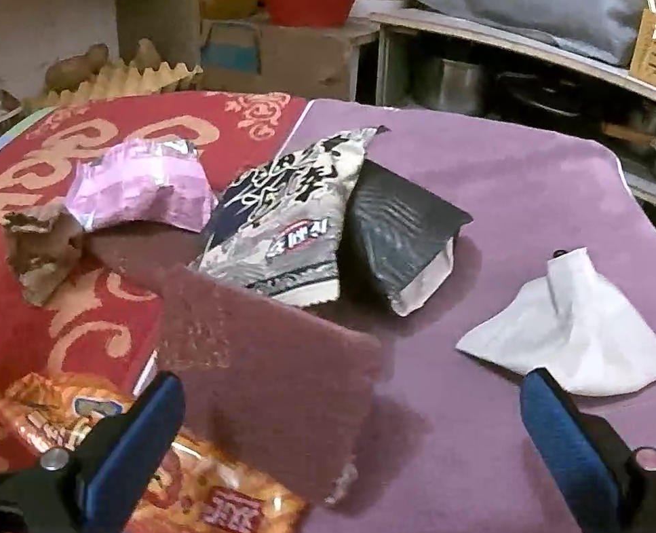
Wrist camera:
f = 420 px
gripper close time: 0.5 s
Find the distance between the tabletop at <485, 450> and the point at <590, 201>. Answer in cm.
24.8 centimeters

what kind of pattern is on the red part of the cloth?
it has tan swirling, scroll-like designs.

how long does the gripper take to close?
the gripper takes 0.5 s to close.

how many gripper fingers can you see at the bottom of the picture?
there are two gripper fingers.

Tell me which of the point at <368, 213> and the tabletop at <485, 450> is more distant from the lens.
the point at <368, 213>

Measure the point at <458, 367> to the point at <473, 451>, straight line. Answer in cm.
4.2 centimeters

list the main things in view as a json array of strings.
["pink wrapper", "black and white patterned packet", "black packet", "orange packet", "brown cloth-like piece", "crumpled brown piece", "white cloth or tissue", "red and purple cloth", "egg tray", "cardboard box", "metal pot", "shelf", "gripper fingers"]

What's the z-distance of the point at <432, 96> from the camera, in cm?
80.0 centimeters

